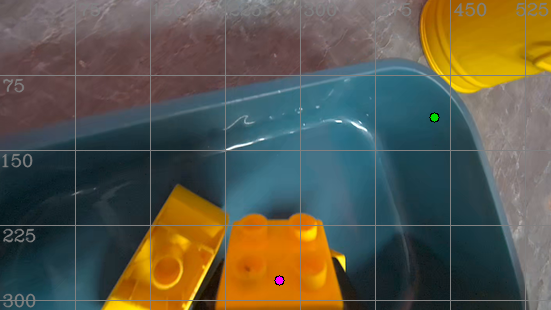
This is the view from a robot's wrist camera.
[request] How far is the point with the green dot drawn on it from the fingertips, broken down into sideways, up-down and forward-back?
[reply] Right: 9.0 cm, up: 2.3 cm, forward: 7.2 cm.
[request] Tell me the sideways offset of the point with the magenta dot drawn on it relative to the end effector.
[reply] Right: 0.1 cm.
